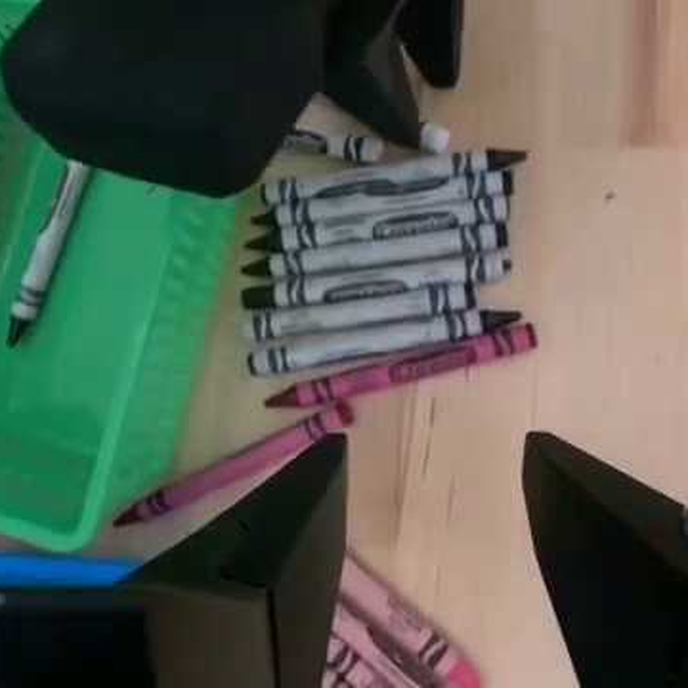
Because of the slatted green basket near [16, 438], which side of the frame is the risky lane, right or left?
Left
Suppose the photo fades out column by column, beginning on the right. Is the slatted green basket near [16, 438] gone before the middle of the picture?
No
